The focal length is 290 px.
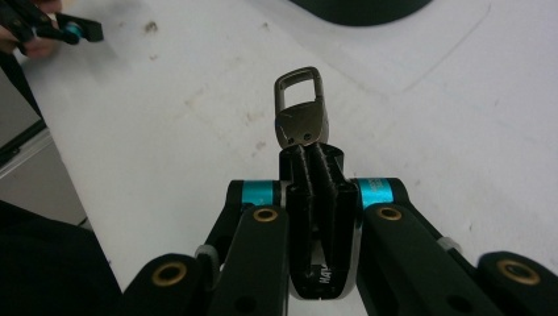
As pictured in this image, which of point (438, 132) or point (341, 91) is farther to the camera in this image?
point (341, 91)

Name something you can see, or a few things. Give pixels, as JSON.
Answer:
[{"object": "metal clip", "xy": [300, 111]}]

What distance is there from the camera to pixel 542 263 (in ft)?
0.556

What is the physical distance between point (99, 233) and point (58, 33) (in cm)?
21.0

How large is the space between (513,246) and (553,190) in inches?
1.84

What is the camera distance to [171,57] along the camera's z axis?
326 mm

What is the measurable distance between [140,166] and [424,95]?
261mm

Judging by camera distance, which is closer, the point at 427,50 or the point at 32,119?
the point at 427,50

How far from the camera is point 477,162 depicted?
0.201m

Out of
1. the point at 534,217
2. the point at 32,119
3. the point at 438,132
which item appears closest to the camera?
the point at 534,217

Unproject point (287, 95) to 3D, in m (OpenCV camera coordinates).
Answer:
(0.008, -0.057, 0.263)

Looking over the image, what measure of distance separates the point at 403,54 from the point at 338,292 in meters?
0.232

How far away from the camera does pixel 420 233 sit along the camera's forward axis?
2.47 inches

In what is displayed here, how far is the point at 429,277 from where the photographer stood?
0.051 meters

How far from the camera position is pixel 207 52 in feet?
1.031

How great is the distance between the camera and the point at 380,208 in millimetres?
72

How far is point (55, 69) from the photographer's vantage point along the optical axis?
37.5 centimetres

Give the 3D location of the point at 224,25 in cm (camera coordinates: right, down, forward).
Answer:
(-6.2, -15.1, 32.6)
